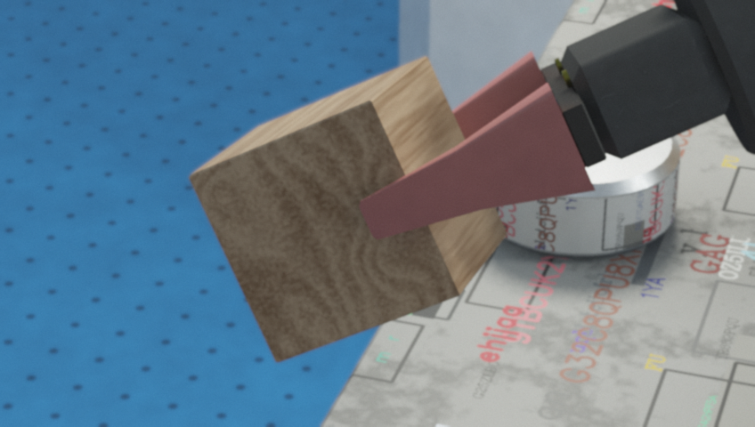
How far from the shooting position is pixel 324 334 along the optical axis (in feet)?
1.832

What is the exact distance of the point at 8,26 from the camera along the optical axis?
3.179 m

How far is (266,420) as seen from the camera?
7.510 feet

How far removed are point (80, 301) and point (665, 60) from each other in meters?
2.016

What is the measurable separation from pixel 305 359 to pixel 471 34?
47.0 cm

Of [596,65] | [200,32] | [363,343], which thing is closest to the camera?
[596,65]

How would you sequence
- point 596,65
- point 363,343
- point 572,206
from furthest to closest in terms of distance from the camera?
point 363,343, point 572,206, point 596,65

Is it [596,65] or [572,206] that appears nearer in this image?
[596,65]

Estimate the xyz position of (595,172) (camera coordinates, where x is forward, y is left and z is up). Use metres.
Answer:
(0.827, -0.087, 0.017)

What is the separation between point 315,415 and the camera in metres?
2.297

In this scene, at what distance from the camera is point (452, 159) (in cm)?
53.0

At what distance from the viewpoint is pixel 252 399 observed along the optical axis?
2.323m

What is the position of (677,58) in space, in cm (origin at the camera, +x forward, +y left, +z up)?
(53.7, -7.8, 4.0)

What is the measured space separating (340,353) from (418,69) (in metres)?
1.839

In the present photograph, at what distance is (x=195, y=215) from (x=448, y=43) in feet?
2.059

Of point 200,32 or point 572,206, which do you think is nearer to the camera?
point 572,206

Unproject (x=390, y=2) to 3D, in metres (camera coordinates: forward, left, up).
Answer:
(3.261, -0.020, 0.333)

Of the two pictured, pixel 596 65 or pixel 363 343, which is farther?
pixel 363 343

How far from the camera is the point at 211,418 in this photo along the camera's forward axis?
229.2 cm

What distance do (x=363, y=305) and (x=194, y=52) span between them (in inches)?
101.36

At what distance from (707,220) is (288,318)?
1.132 feet

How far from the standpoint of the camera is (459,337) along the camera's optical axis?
2.579ft

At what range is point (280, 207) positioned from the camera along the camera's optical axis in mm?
552
